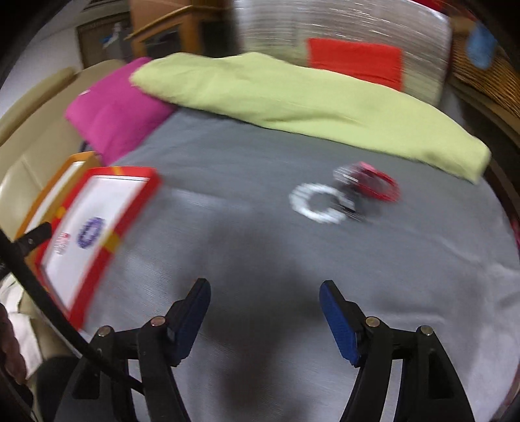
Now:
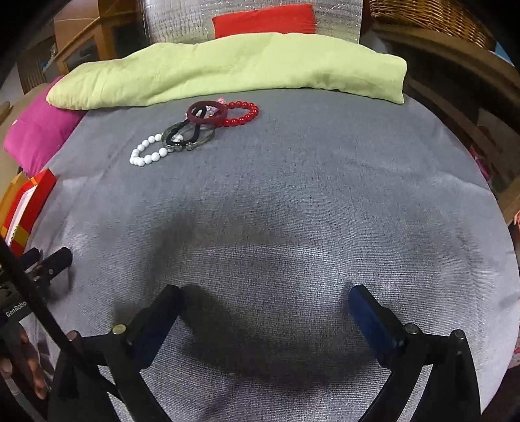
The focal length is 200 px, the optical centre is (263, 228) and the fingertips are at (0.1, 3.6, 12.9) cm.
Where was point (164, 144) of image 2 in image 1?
[336, 205]
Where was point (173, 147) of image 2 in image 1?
[344, 211]
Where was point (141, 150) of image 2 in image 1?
[308, 199]
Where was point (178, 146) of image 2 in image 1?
[348, 212]
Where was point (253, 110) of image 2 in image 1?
[397, 188]
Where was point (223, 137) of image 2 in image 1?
[383, 214]
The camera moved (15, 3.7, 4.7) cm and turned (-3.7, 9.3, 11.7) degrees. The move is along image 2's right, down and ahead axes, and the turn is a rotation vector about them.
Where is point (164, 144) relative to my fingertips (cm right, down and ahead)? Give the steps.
Match in image 1: (336, 205)
Lens distortion: too large to triangulate
Estimated depth ≈ 18.7 cm
Right of the camera ≈ -10.9 cm
Down from the camera ≈ -9.3 cm
From the fingertips = (right, down, depth) - fingertips = (-10.9, -9.3, 18.7) - (0.1, 3.6, 12.9) = (-11.0, -12.9, 5.8) cm
Between the fingers? no
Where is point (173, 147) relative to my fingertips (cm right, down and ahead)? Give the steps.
Match in image 1: (344, 211)
Lens distortion: too large to triangulate
Estimated depth ≈ 18.1 cm
Right of the camera ≈ -9.4 cm
Down from the camera ≈ -8.4 cm
From the fingertips = (right, down, depth) - fingertips = (-9.4, -8.4, 18.1) - (0.1, 3.6, 12.9) = (-9.5, -12.0, 5.2) cm
Between the fingers? no
